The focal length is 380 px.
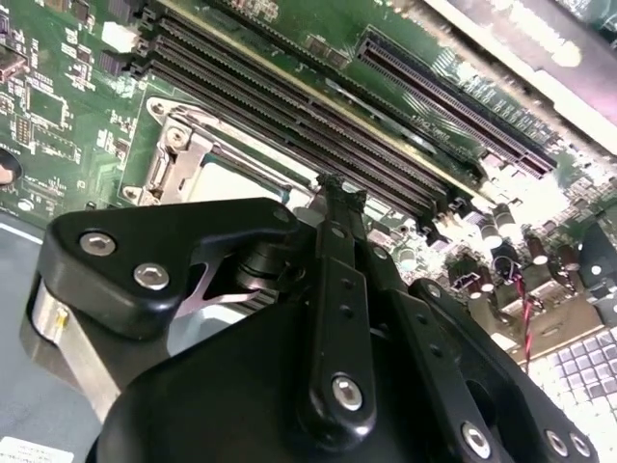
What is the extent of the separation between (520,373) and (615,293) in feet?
0.361

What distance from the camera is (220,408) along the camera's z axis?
0.058 m

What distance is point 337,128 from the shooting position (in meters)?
0.158

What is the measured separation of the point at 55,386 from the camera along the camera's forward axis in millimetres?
185

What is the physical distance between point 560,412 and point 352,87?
0.385 ft

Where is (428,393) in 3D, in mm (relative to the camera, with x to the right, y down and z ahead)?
(22, 30, 70)

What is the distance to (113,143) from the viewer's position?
0.177 metres

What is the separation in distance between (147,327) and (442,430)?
0.055 m

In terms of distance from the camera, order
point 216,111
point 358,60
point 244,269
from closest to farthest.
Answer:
point 244,269 → point 358,60 → point 216,111

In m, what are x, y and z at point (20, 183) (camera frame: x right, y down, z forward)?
(-0.154, -0.025, 0.203)

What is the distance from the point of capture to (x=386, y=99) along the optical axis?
147 millimetres

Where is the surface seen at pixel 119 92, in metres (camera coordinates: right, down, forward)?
(-0.079, -0.058, 0.159)

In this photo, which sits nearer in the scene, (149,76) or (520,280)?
(149,76)

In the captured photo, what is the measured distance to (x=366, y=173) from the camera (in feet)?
0.561

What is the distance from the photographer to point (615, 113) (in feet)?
0.236

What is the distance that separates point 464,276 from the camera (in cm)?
19.1

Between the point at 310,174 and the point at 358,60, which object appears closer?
the point at 358,60

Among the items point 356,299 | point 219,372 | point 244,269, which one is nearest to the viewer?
point 219,372

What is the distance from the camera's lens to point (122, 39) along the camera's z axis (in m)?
0.127

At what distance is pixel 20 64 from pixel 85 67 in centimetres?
2.7

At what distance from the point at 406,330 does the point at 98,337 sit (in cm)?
6.2

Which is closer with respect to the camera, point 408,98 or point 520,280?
point 408,98
